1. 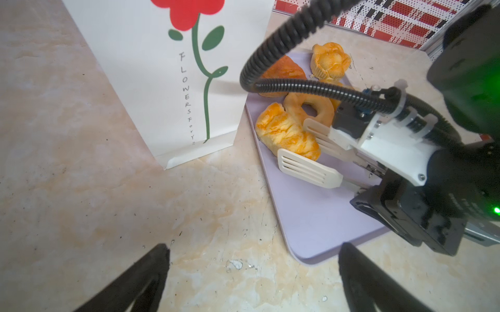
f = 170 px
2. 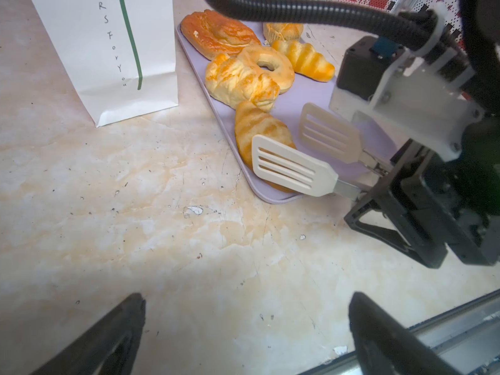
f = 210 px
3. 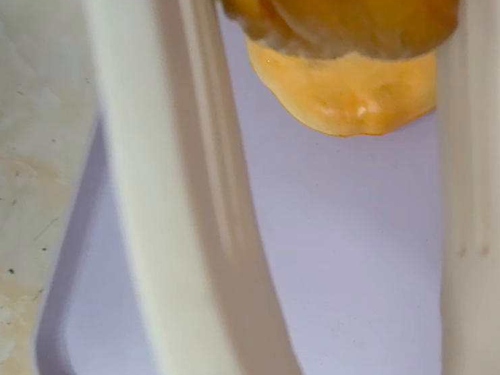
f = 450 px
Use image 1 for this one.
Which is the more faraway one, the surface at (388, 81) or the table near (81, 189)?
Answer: the surface at (388, 81)
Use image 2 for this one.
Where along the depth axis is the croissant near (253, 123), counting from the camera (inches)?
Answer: 10.1 inches
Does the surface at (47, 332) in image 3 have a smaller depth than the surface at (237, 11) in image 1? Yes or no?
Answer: no
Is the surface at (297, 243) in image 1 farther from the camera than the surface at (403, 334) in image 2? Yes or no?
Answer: yes
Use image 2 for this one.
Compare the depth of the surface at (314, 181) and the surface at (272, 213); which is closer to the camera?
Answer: the surface at (314, 181)
